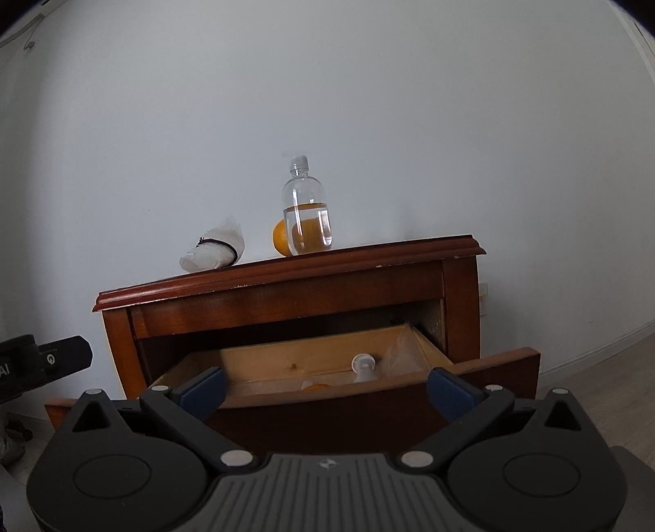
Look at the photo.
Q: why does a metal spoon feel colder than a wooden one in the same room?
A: metal conducts heat away from your hand faster than wood does.
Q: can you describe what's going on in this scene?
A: a two-fingered gripper is in front of a reddish-brown wooden cabinet against a plain pale wall. a clear bottle, something round and orange, and a whitish bundle with a dark band sit on top. below them, a drawer is pulled out with some clear plastic stuff inside.
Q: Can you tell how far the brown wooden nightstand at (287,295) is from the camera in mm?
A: Roughly 331 mm.
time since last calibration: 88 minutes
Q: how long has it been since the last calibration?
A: 88 minutes
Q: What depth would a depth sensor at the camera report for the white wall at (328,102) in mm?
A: Roughly 674 mm.
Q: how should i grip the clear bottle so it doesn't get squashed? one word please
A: gently
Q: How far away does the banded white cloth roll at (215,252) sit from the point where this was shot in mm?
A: Roughly 386 mm.
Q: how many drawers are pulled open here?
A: there's one open drawer.
